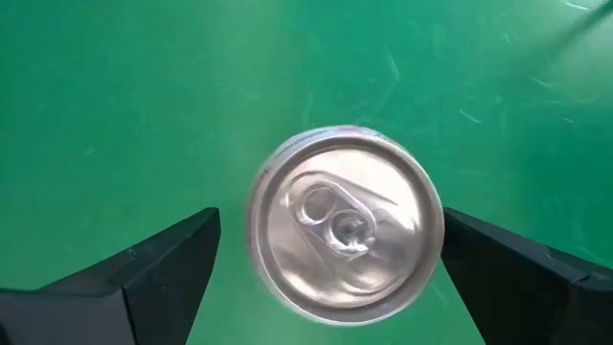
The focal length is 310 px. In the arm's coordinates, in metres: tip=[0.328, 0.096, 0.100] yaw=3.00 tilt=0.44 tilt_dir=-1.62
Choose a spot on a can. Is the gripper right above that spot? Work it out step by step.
Can: pixel (346, 229)
Going straight down, the gripper lands at: (335, 224)
Gap right in the picture ≈ 0.003 m
Gap up in the picture ≈ -0.001 m
Picture right, in the arm's axes = (cos(yaw), sin(yaw)) = (cos(3.00), sin(3.00)) = (-0.990, 0.141)
Picture up, in the arm's axes = (-sin(yaw), cos(yaw)) = (-0.141, -0.990)
Move = gap right * picture right + gap up * picture up = 0.003 * (-0.990, 0.141) + (-0.001) * (-0.141, -0.990) = (-0.003, 0.001) m
New position = tip + move = (0.328, 0.096) + (-0.003, 0.001) = (0.325, 0.097) m
Length of the move = sqrt((-0.003)^2 + 0.001^2) = 0.003 m
Lined up (within 0.02 m)? 0.003 < 0.02, so yes
